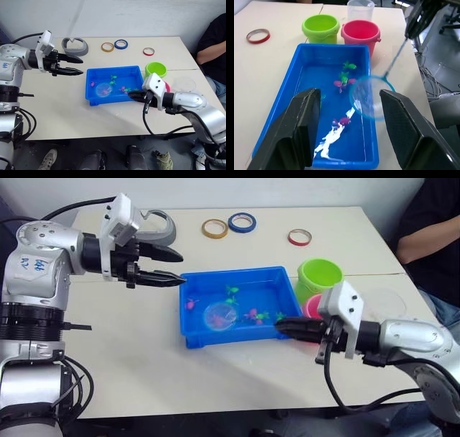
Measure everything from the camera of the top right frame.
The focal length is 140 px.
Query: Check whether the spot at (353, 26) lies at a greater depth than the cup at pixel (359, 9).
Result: no
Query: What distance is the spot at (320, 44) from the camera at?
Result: The spot at (320, 44) lies at roughly 0.381 m from the camera.
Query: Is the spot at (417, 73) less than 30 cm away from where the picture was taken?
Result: no
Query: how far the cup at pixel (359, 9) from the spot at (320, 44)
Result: A string stretched from the cup at pixel (359, 9) to the spot at (320, 44) would measure 0.242 m.
